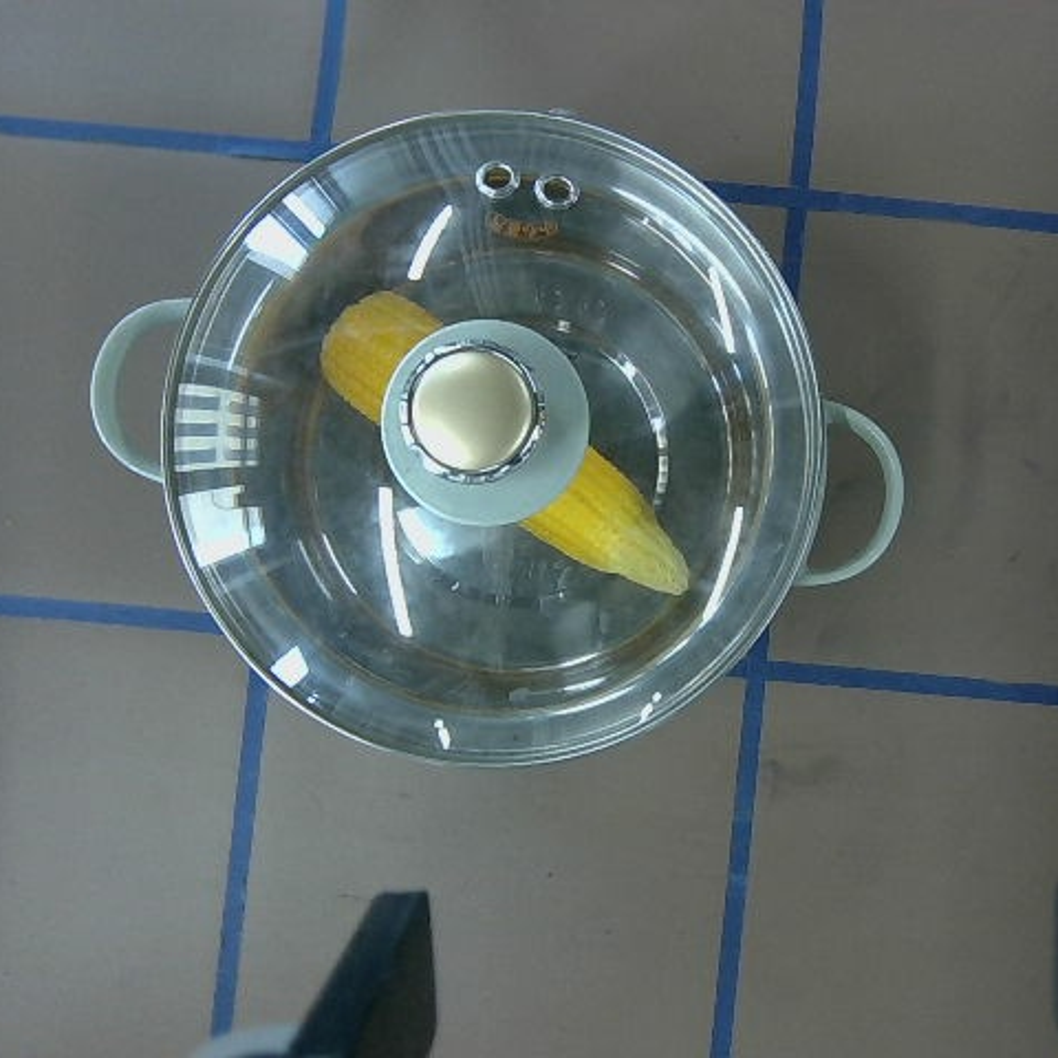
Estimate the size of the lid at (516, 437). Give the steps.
Actual size: about 24.4 cm
Edge pixels: (166, 437), (821, 437)
Size in pixels = 821 - 166 = 655 px
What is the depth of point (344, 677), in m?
0.391
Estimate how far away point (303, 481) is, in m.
0.426
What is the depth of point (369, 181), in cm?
38.6
